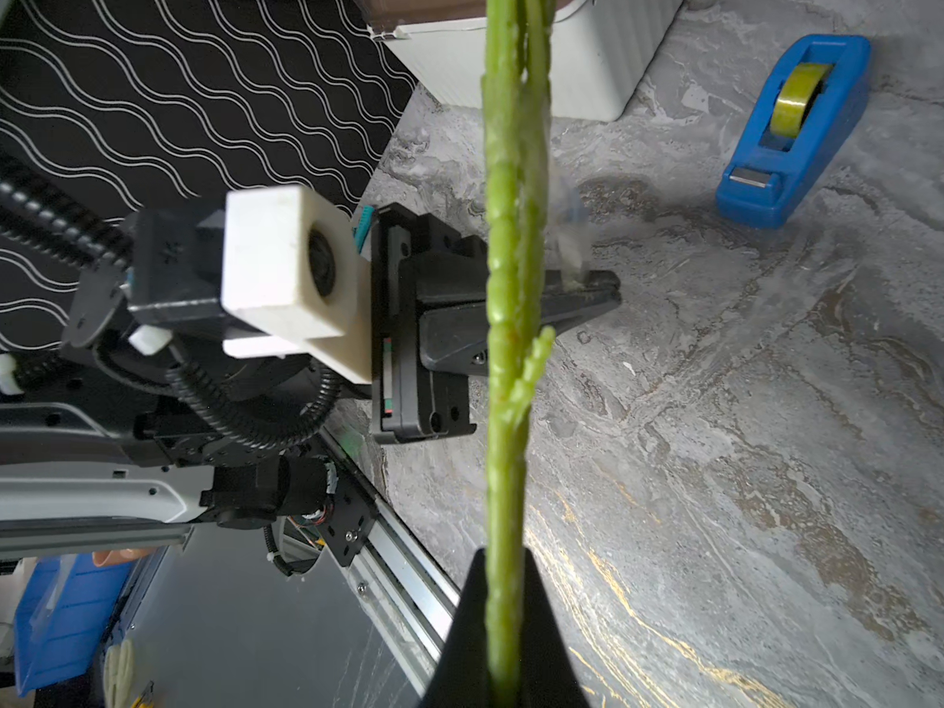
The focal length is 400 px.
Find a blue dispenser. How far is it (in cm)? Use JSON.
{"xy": [790, 122], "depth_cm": 27.9}
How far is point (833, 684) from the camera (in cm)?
22.7
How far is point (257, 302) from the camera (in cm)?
11.4
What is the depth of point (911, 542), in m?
0.226
